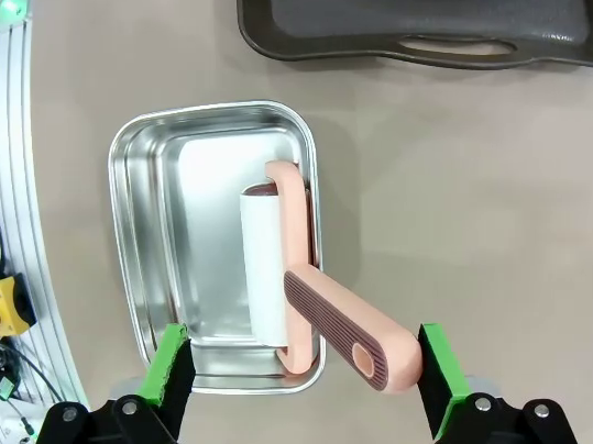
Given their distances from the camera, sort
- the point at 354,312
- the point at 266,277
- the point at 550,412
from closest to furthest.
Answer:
the point at 550,412 < the point at 354,312 < the point at 266,277

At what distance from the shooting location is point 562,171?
0.259 metres

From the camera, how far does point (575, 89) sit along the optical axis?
0.245m

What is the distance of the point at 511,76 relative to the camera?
250mm

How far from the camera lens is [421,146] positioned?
26.7cm

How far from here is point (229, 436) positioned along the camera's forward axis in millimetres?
328

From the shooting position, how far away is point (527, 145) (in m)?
0.258

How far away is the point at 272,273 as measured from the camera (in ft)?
0.782

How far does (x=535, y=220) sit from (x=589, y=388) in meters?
0.195

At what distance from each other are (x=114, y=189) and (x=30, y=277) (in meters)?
0.384

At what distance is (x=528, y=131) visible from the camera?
0.256 meters

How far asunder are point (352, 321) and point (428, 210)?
0.146m

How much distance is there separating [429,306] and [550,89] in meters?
0.194

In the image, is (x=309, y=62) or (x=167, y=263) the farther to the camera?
(x=167, y=263)

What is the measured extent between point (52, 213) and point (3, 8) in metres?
0.380

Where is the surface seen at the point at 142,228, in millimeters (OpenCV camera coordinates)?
(-108, 4, 264)

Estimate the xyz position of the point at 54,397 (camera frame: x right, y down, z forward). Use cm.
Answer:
(-39.9, 28.2, 52.1)

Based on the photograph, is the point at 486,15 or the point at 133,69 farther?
the point at 133,69

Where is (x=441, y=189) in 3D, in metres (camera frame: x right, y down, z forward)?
(0.104, -0.024, 0.271)

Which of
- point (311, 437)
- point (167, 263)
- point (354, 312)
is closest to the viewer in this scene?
point (354, 312)

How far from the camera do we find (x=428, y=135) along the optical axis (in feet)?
0.870

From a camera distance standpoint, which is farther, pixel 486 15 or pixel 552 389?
pixel 552 389

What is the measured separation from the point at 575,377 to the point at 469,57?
0.302m
